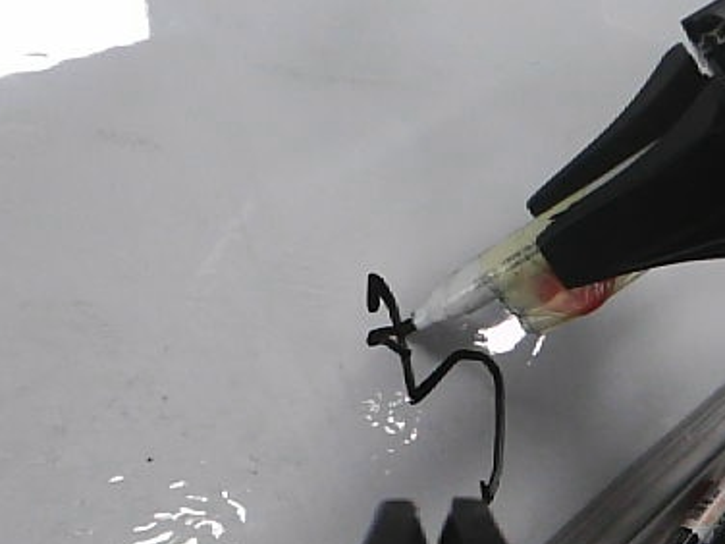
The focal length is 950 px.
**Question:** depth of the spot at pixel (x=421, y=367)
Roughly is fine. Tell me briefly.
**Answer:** Its depth is about 33 cm.

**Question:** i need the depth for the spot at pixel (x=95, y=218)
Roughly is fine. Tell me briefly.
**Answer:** The depth is 29 cm.

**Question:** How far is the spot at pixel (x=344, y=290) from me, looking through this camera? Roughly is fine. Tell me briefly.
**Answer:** Close to 32 cm.

